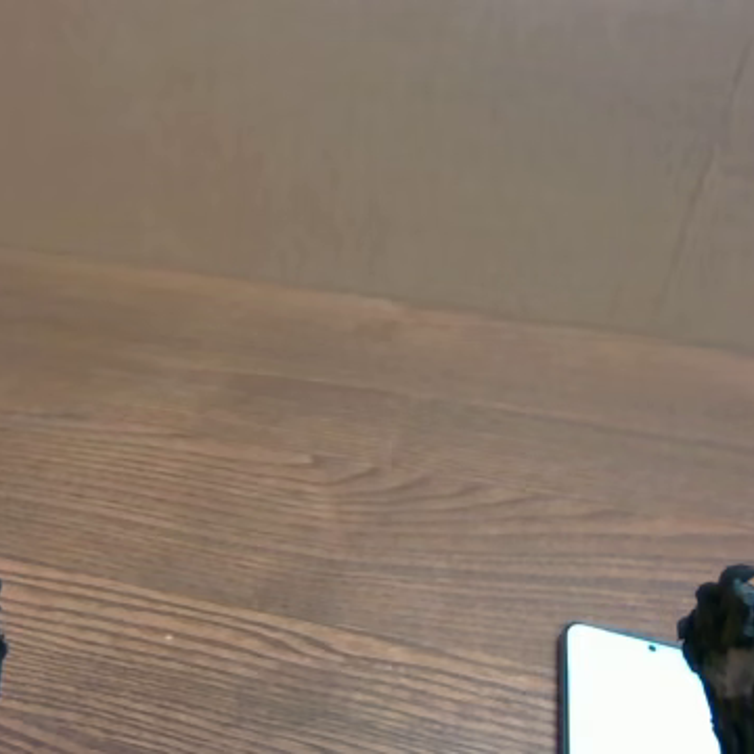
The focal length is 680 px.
Say how far the tool tip is from the phone seen at [633, 698].
A: 0.12 m
B: 0.25 m
=> B: 0.25 m
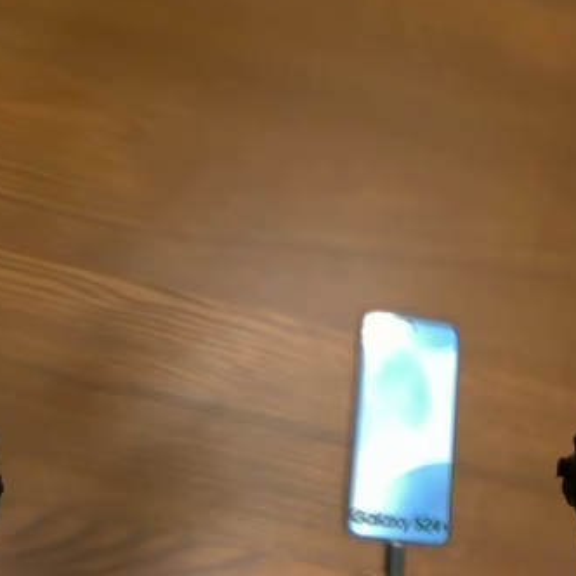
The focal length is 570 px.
Say how far the tool tip is from the phone seen at [401, 469].
A: 0.35 m
B: 0.24 m
=> A: 0.35 m
